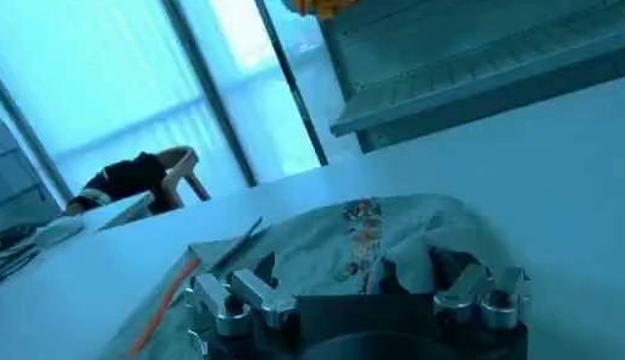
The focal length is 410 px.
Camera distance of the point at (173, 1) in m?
around 1.5 metres
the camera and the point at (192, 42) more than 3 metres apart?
no
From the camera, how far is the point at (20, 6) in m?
around 1.6 metres
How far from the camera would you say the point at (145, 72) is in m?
around 1.7 metres
